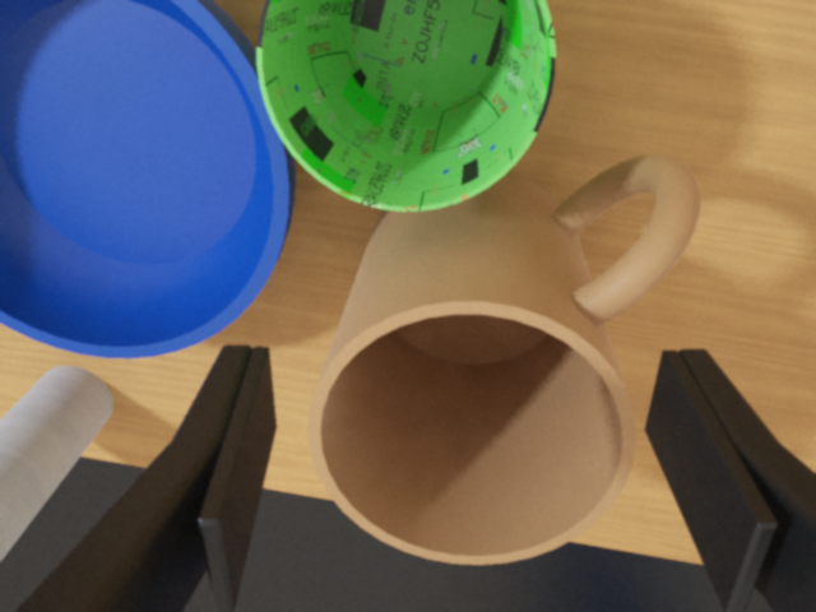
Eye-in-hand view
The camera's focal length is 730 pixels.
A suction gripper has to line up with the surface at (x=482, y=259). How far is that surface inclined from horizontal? around 90 degrees
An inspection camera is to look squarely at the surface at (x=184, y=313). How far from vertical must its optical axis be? around 74 degrees
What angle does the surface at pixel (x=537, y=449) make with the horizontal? around 90 degrees
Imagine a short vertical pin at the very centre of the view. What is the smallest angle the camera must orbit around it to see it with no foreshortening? around 62 degrees
